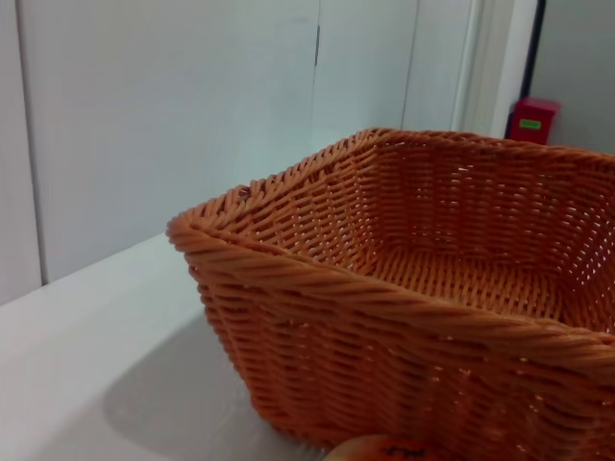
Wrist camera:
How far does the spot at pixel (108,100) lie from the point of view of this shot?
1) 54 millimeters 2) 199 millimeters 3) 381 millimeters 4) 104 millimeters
3)

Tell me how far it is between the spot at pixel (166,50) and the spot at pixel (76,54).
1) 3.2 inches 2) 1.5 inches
1)

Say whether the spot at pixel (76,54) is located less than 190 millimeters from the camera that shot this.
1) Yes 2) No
2)

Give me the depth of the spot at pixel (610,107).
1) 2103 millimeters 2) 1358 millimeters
2)

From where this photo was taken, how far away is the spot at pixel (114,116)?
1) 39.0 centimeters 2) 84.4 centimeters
1)

